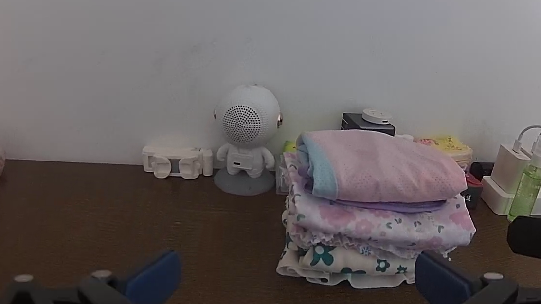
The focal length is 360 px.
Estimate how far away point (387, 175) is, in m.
0.296
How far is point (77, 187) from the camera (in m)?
0.425
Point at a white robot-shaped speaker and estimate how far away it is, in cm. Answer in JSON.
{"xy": [248, 115], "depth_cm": 41.8}
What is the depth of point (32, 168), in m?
0.449
